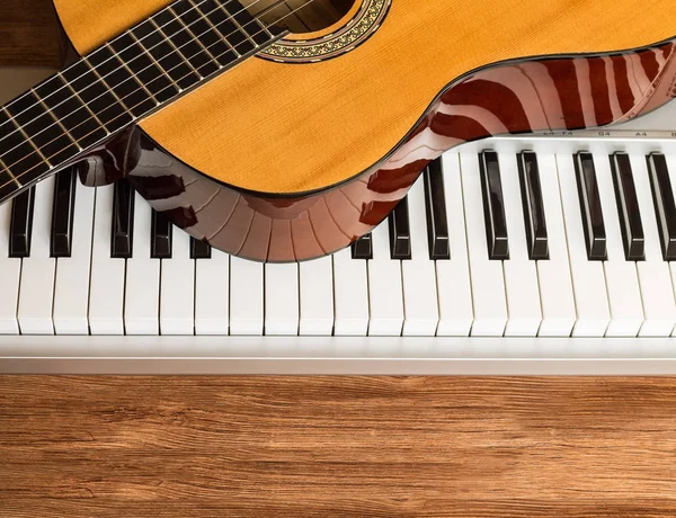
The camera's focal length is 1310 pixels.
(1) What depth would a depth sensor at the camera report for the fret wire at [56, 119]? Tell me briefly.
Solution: Maybe 82.2cm.
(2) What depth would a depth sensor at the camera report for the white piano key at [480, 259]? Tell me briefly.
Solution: Maybe 92.9cm.
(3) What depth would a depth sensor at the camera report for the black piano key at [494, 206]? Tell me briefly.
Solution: Maybe 94.3cm.
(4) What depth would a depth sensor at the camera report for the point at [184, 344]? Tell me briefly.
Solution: Maybe 91.5cm.
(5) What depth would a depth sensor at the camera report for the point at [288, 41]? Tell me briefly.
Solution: Maybe 86.7cm.
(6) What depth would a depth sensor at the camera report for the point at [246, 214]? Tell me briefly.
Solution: Maybe 85.5cm.
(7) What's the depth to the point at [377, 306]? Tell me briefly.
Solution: 91.2cm.
